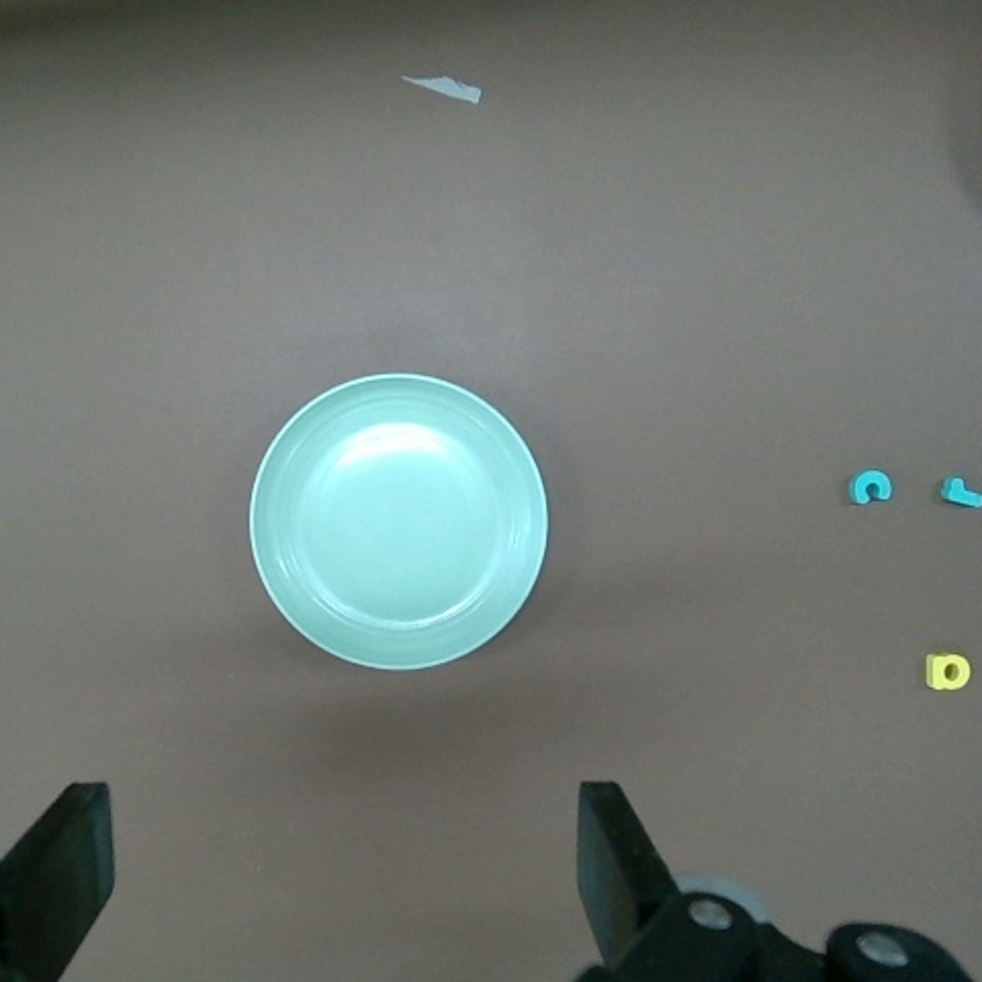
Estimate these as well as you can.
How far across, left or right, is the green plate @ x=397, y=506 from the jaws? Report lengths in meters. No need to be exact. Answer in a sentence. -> Laterally, the green plate lies away from the gripper tips by 0.01 meters right.
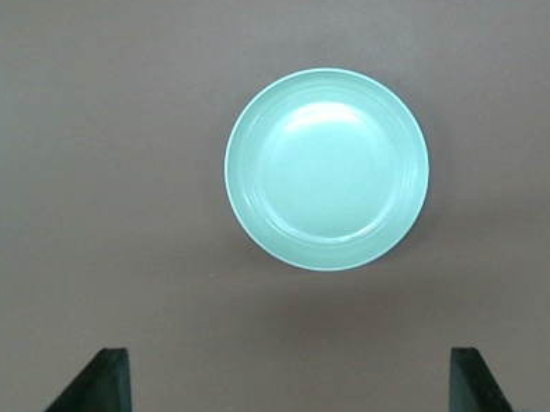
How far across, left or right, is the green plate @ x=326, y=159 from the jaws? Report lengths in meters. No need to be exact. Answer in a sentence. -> Laterally, the green plate lies away from the gripper tips by 0.01 meters right.
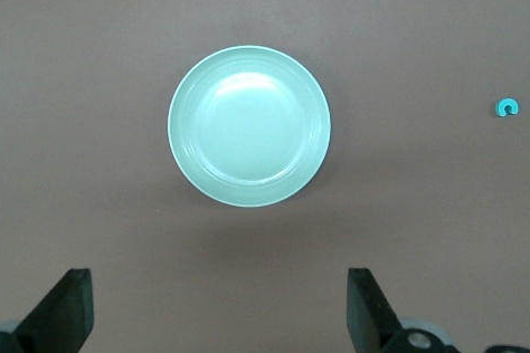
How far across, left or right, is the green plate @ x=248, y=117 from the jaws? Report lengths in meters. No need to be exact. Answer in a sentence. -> Laterally, the green plate lies away from the gripper tips by 0.01 meters right.
